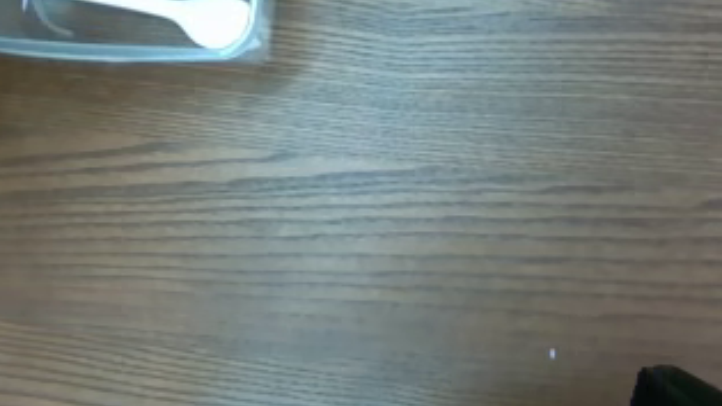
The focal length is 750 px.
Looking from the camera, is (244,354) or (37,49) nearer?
(37,49)

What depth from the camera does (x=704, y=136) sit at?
0.415 m

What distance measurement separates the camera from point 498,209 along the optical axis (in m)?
0.422

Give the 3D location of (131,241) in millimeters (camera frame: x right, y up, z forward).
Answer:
(-137, -23, 434)

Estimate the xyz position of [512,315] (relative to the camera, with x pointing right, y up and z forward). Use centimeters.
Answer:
(8.0, -6.0, 42.4)

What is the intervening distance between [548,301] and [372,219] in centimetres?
10.4

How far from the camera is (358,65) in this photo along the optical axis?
423 mm

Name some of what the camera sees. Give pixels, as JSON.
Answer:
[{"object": "container", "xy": [85, 37]}]

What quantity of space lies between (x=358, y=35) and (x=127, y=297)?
205 millimetres

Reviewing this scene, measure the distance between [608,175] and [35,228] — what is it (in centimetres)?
33.2

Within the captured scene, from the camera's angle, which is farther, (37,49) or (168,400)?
(168,400)

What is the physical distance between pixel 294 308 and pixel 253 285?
1.06 inches

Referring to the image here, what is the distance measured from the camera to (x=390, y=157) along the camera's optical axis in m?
0.424

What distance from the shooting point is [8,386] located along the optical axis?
1.452ft

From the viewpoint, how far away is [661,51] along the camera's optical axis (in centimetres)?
41.4

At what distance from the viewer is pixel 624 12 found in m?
0.414

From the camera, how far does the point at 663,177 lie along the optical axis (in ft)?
1.368
